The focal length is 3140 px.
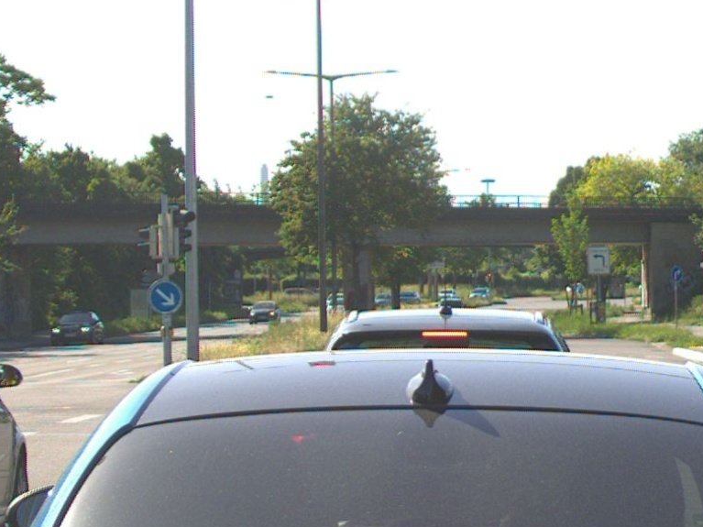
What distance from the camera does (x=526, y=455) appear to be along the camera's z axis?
5.09m

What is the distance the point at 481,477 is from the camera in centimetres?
510

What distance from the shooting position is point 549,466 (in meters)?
5.15

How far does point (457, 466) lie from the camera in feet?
16.7

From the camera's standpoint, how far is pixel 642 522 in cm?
513

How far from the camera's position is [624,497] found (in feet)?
16.1

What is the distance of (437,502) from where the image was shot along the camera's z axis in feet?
15.8

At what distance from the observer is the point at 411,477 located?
16.7 ft

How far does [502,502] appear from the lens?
4710 mm
